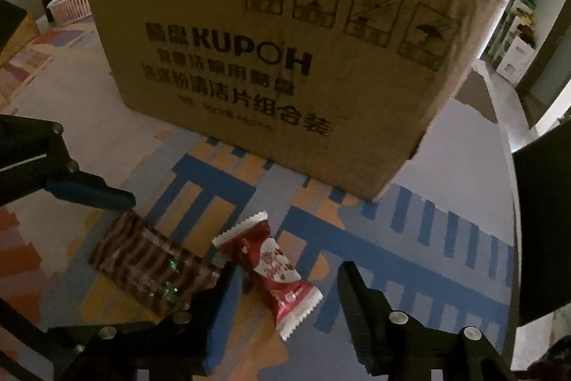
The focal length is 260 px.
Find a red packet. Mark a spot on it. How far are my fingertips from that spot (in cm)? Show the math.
Where the fingertips would meet: pixel (291, 269), depth ≈ 12.9 cm
Red packet: pixel (248, 242), depth ≈ 13.5 cm
Ahead = object depth − fingertip depth = 13.5 − 12.9 = 0.6 cm
Right of the fingertips ≈ -2.2 cm
Down from the fingertips ≈ -1.2 cm
Distance = √(ahead² + right² + down²) = √(0.6² + (-2.2)² + (-1.2)²) = 2.6 cm
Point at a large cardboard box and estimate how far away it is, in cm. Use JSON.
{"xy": [315, 47], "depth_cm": 9.5}
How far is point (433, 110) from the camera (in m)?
0.095
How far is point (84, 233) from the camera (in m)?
0.142
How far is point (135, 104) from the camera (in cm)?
19.0
